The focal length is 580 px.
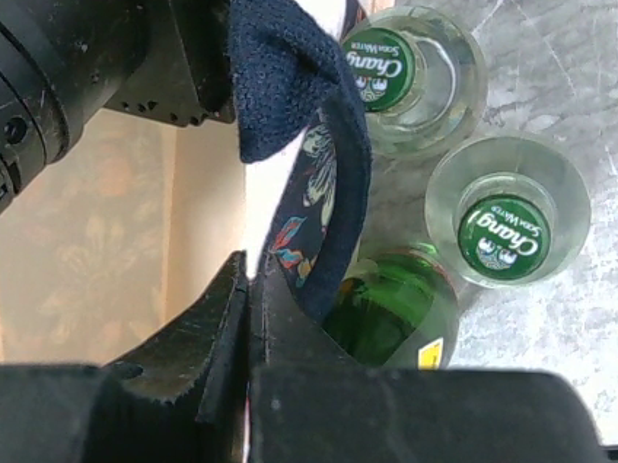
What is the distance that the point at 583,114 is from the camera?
31.7 centimetres

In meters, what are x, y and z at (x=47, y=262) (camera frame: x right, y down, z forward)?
(-0.142, 0.017, 0.304)

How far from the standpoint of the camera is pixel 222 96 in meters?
0.179

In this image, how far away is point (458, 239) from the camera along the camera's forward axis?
18.6cm

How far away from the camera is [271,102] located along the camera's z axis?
0.391ft

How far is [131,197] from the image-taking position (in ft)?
1.177

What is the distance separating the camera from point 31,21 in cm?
11.9

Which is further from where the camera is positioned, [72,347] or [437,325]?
[72,347]

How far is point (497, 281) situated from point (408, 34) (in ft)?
0.292

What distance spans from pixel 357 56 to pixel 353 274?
0.460 feet

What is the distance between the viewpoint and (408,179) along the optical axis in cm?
35.3

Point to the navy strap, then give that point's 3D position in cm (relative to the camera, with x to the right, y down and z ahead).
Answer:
(279,69), at (-0.7, -3.5, 12.1)

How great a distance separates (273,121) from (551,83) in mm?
251

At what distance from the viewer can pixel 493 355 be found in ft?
1.170

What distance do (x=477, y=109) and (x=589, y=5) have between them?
120mm

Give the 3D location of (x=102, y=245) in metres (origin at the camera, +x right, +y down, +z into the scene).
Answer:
(-0.126, 0.008, 0.343)

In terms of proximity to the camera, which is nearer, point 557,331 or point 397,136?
point 397,136

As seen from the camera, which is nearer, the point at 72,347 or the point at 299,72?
the point at 299,72
